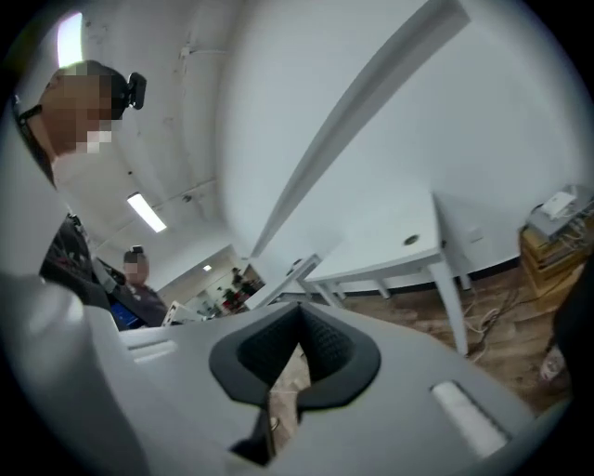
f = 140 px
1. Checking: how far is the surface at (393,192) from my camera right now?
76.7 centimetres
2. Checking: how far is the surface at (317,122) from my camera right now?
72.6 centimetres
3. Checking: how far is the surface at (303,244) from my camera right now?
181.0 centimetres
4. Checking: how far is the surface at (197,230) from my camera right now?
342.0 centimetres
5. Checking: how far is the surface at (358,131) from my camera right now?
71.3 centimetres
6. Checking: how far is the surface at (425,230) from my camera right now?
37.3 centimetres
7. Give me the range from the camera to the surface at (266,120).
97.6 centimetres
